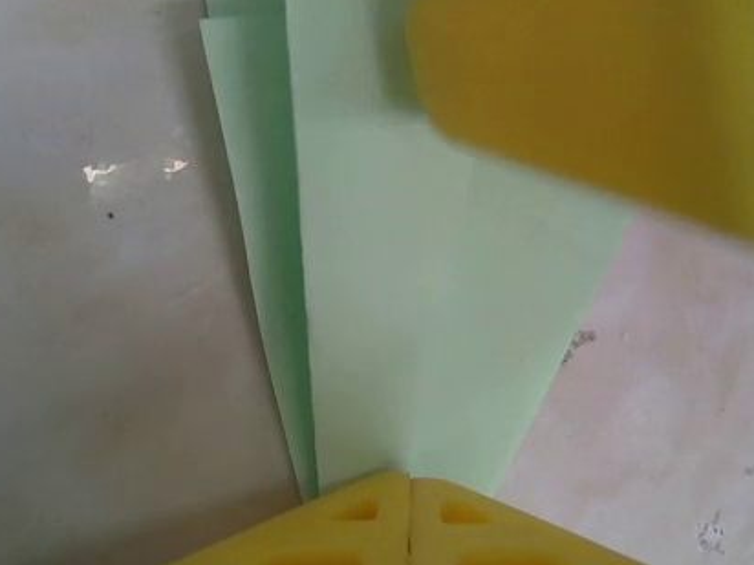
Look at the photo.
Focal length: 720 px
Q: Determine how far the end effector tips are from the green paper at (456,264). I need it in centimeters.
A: About 3.3 centimeters
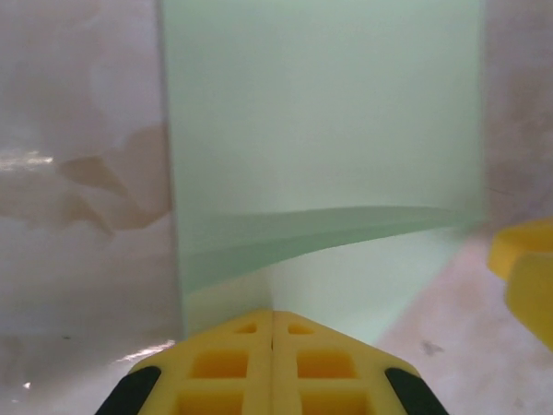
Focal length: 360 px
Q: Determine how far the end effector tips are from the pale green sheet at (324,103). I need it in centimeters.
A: About 6.8 centimeters
